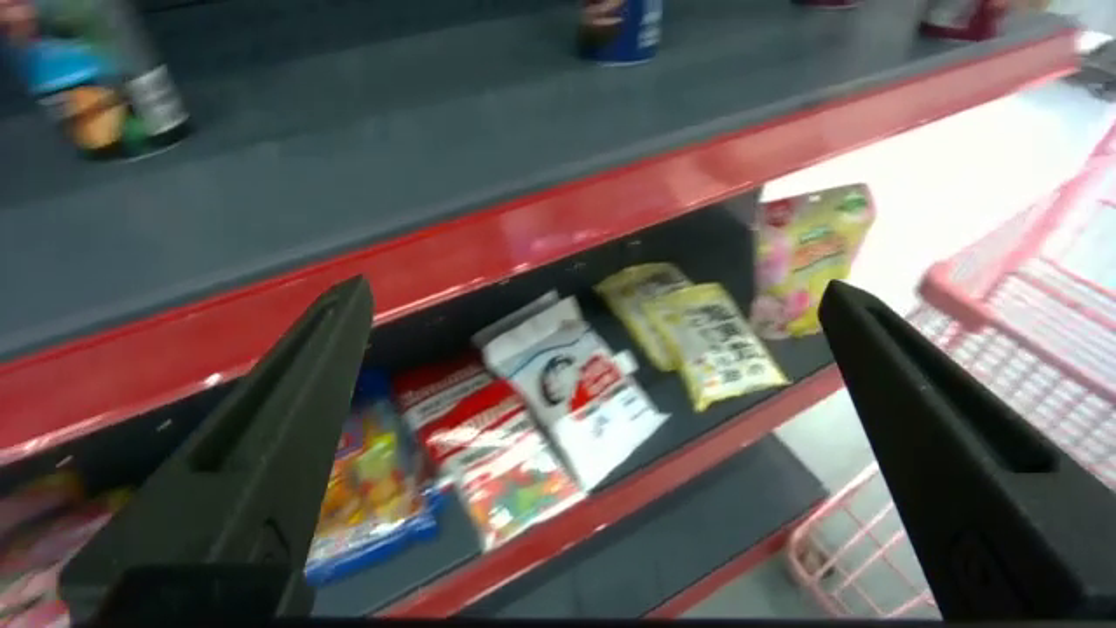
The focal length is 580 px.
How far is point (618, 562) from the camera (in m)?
0.947
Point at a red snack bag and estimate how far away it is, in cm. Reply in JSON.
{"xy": [485, 445], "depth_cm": 64.1}
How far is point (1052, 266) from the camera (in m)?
0.806
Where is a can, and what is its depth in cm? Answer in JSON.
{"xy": [614, 28], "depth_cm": 44.3}
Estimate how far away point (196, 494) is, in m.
0.076
